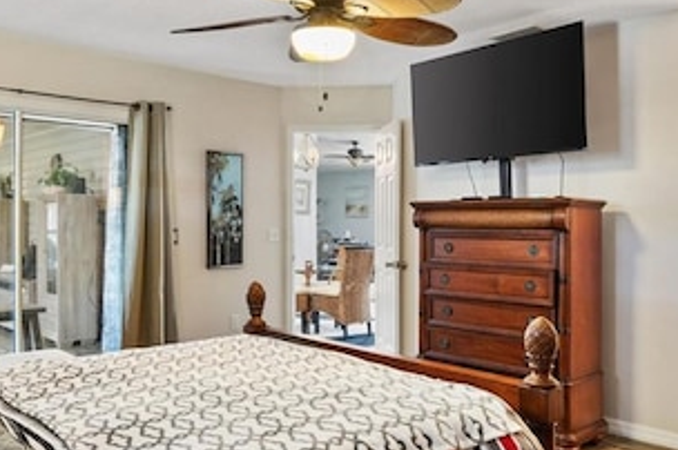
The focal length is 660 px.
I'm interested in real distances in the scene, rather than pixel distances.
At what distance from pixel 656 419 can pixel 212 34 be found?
11.5 feet

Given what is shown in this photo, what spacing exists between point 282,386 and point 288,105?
391 centimetres

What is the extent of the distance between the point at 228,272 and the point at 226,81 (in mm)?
1557

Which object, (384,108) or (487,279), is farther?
(384,108)

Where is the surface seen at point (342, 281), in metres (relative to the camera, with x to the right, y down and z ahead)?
(0.02, 0.60, 6.98)

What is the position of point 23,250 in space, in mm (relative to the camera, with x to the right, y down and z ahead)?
(-2127, 175, 4370)

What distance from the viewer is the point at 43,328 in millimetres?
4495

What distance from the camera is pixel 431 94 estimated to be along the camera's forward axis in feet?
14.9

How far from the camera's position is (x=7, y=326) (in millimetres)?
4327

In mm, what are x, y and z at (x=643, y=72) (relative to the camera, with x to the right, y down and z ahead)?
(1752, -881, 3947)

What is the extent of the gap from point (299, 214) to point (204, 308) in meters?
3.58

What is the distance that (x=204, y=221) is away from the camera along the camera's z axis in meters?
5.24

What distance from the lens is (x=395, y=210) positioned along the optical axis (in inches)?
205

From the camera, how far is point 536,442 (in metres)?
2.15

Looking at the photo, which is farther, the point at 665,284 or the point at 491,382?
the point at 665,284

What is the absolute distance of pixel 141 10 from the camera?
12.3 ft

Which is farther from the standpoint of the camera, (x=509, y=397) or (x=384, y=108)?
(x=384, y=108)

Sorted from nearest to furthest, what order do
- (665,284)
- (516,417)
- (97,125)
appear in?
(516,417), (665,284), (97,125)

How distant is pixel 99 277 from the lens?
4786mm

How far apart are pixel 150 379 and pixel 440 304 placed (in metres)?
2.34

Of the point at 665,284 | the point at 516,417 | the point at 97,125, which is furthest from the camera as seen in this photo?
the point at 97,125

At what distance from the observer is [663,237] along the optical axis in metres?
3.87

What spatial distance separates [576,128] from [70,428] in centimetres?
318
